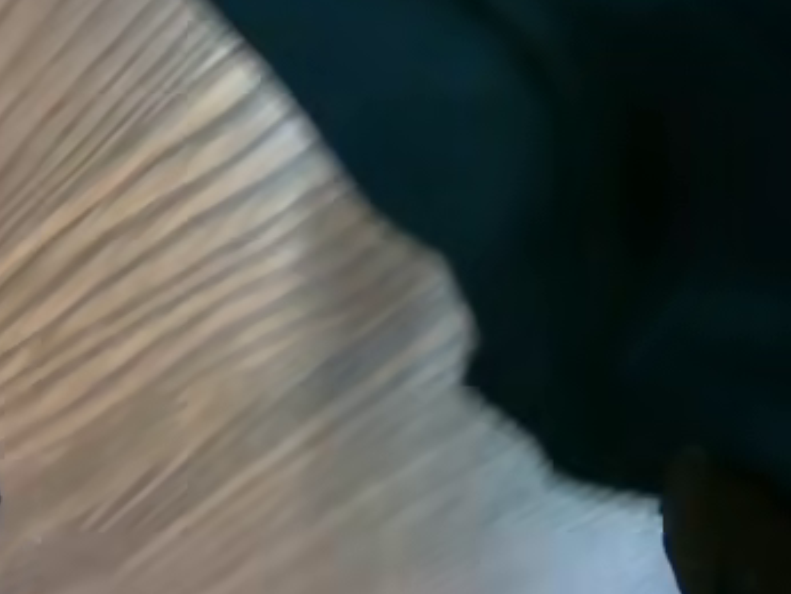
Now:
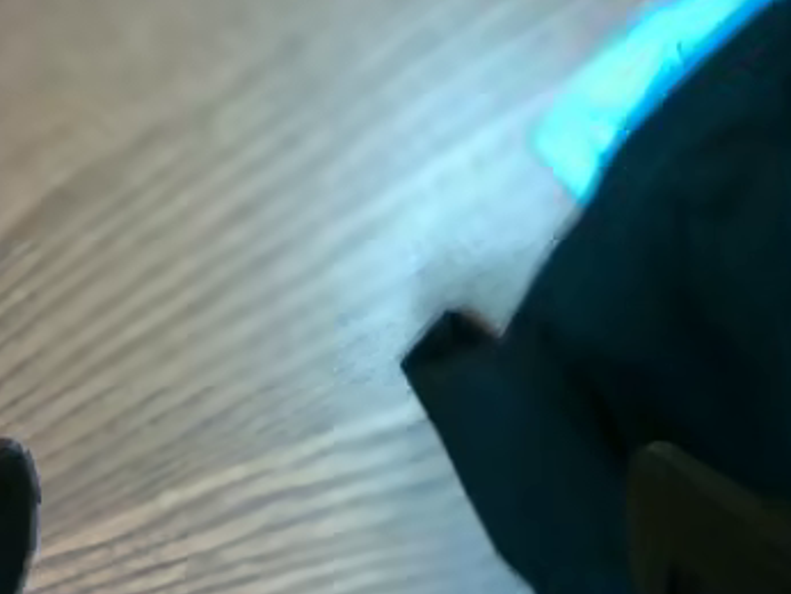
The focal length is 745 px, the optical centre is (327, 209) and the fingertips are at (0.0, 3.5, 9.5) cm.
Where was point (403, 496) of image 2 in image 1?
[249, 201]
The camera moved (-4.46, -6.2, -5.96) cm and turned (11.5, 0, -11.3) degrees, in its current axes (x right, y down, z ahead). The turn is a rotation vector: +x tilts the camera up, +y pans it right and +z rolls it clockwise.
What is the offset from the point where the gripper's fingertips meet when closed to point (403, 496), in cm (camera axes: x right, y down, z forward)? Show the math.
In image 1: (249, 201)
Lens distortion: small
With the camera's turn undone = (249, 201) rotated by (-11.5, 0, 11.3) degrees = (236, 336)
Shift in x = 236 - 403 = -167 px
Pixels from centre = 236 - 327 = -91 px
Depth = (focal length · move right - pixels from centre · move ahead) / shift = (745 · (-4.46) - (-91) · (-5.96)) / (-167) = (-3322.7 - 542.36) / (-167) = -3865.06 / (-167) = 23.1 cm
Right of the camera = (x - centre x) · depth / focal length = (403 - 327) · 23.1 / 745 = 2.4 cm
Down from the camera = (y - centre y) · depth / focal length = (496 - 209) · 23.1 / 745 = 8.9 cm
Offset = (right, down, depth) - fingertips = (2.4, 8.9, 23.1) - (0.0, 3.5, 9.5) = (2.4, 5.4, 13.6) cm
If I closed now, would that point be between the fingertips? no
